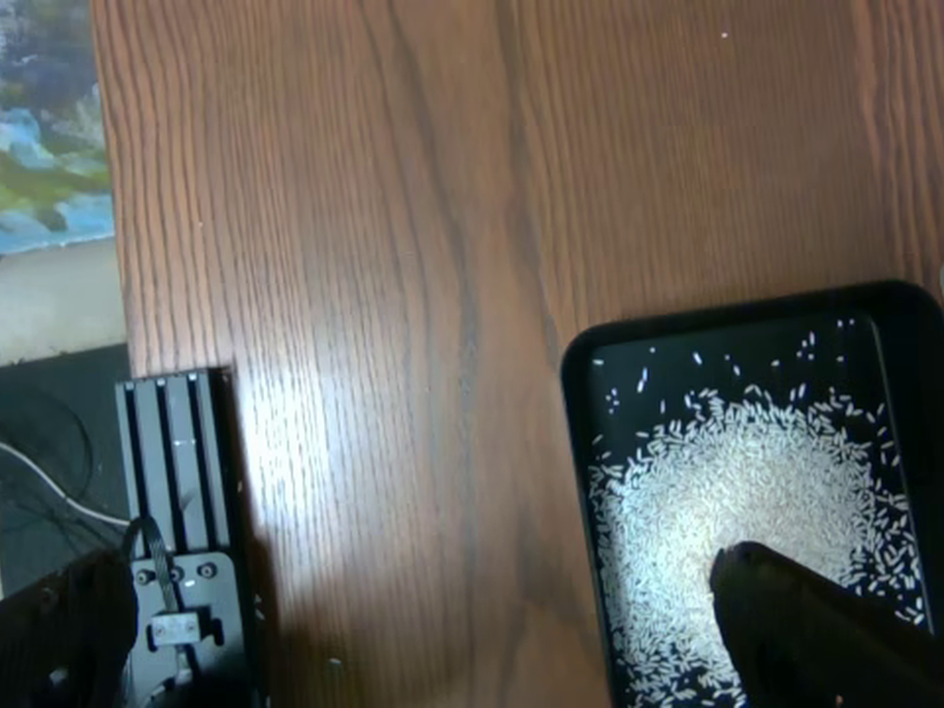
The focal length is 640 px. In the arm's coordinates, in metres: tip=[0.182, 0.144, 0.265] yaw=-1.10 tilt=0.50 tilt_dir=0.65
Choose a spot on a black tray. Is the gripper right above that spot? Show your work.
Black tray: pixel (907, 376)
Going straight down, the gripper lands at: (465, 431)
Offset right in the picture ≈ 0.230 m
Offset up in the picture ≈ 0.033 m
Picture right, in the arm's axes = (cos(yaw), sin(yaw)) = (cos(-1.10), sin(-1.10)) = (0.454, -0.891)
Picture up, in the arm's axes = (-sin(yaw), cos(yaw)) = (0.891, 0.454)
Move = offset right × picture right + offset up × picture up = 0.230 × (0.454, -0.891) + 0.033 × (0.891, 0.454) = (0.134, -0.190) m
Target = tip + move = (0.182, 0.144) + (0.134, -0.190) = (0.316, -0.046) m
Distance to move = √(0.134² + (-0.190)²) = 0.232 m
Lined up (within 0.02 m)? 0.232 ≥ 0.02, so no
